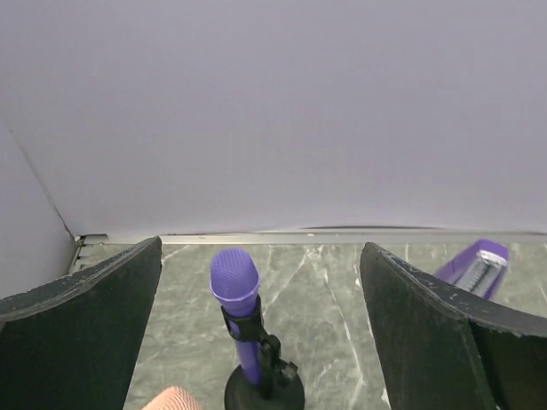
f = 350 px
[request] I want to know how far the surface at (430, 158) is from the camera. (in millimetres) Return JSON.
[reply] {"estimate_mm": 613}
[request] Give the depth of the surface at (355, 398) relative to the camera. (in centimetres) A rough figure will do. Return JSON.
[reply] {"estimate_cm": 51}
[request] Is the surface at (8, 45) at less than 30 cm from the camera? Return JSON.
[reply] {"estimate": false}
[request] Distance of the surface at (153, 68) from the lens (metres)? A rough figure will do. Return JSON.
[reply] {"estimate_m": 0.46}
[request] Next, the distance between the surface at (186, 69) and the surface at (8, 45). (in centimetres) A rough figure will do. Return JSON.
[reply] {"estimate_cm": 22}
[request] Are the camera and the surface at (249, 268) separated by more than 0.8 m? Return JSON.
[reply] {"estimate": false}
